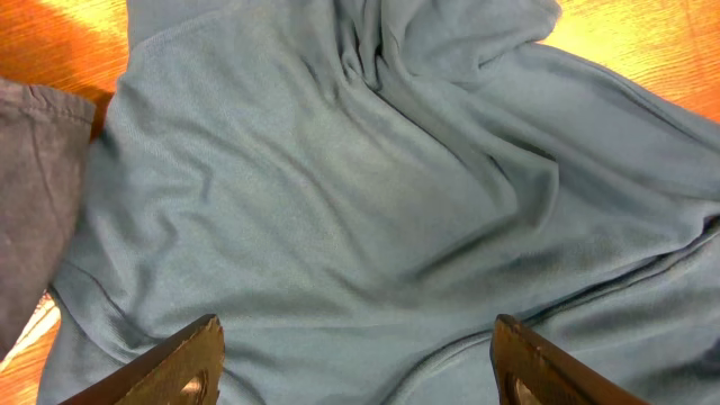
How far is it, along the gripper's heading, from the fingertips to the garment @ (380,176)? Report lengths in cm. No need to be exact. 19
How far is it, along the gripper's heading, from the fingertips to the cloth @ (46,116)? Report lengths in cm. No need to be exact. 12
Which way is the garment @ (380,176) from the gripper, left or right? right
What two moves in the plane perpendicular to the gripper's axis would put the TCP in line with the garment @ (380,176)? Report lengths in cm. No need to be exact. right by 2, down by 3
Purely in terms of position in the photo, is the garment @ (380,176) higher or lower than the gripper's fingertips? higher
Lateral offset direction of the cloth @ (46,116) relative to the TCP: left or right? left
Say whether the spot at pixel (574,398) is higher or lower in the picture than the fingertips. lower
